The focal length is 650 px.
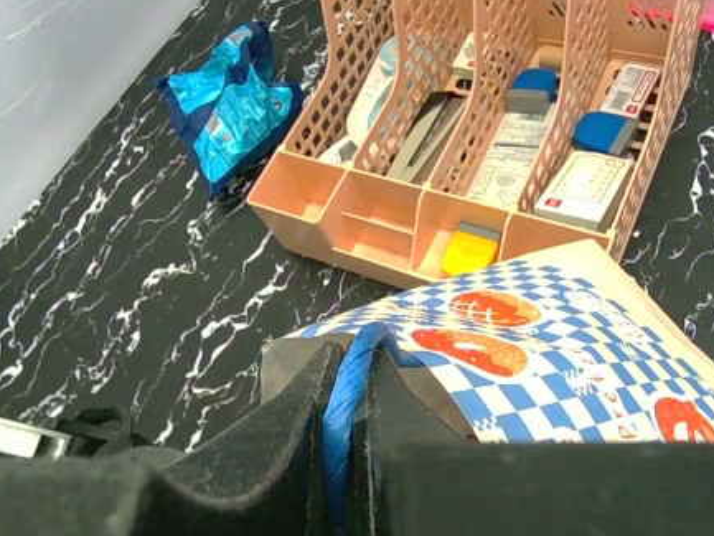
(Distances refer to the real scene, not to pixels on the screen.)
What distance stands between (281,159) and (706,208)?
0.394 meters

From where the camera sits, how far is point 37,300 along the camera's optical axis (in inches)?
30.08

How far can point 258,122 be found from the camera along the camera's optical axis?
71.4 centimetres

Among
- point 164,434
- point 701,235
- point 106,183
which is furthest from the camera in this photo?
point 106,183

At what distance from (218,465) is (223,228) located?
665mm

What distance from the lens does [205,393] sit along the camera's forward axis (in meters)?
0.633

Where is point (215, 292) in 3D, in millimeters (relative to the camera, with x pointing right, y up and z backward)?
(-148, -26, -688)

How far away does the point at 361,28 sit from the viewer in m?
0.693

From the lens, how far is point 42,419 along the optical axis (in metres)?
0.679

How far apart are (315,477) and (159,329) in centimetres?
62.0

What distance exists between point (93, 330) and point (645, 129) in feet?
1.993

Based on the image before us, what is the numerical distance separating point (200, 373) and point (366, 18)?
408 millimetres

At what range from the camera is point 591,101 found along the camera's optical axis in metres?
0.643

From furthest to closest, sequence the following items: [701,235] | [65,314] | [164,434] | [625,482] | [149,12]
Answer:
1. [149,12]
2. [65,314]
3. [164,434]
4. [701,235]
5. [625,482]

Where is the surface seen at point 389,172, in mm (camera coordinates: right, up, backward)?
(34, 96, -655)

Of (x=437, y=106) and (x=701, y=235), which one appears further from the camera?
(x=437, y=106)

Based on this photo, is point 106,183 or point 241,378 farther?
point 106,183

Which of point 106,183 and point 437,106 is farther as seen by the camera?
point 106,183

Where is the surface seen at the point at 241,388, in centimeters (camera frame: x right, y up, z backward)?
(-11.0, -11.5, -62.4)

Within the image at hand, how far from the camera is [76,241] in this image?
31.09 inches

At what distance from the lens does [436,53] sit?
0.681 metres

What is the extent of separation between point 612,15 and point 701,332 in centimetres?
31.4

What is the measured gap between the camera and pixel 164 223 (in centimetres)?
75.9
